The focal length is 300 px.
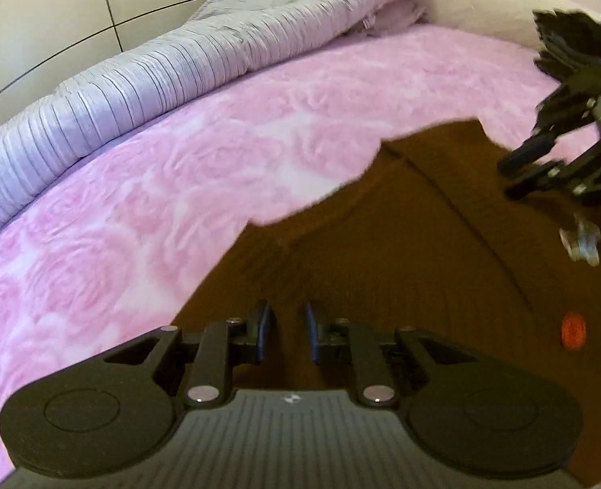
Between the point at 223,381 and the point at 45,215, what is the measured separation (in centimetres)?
34.1

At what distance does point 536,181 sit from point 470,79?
328mm

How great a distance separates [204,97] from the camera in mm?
406

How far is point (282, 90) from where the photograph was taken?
384 millimetres

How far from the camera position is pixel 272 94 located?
37.7 cm

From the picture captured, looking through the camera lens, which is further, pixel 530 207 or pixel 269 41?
pixel 269 41

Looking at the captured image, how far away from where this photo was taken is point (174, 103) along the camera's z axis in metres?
0.38

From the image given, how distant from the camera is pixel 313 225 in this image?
0.18 meters

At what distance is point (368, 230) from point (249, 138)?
18.1cm

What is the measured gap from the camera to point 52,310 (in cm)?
16.9

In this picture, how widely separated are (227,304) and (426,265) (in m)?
0.11

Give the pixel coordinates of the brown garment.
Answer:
(378,252)

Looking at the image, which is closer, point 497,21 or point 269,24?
point 269,24

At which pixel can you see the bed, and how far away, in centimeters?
[97,228], 22.7 centimeters

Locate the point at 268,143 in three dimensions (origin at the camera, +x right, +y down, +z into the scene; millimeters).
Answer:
(-31, -99, 285)

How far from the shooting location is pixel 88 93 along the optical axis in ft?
0.97

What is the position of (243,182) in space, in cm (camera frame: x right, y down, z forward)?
(-4.8, -5.2, 24.5)

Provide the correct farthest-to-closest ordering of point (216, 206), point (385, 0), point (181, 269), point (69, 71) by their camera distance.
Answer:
1. point (69, 71)
2. point (385, 0)
3. point (216, 206)
4. point (181, 269)

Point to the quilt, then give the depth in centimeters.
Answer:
(109,91), 30.9 centimeters

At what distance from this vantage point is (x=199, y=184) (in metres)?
0.25
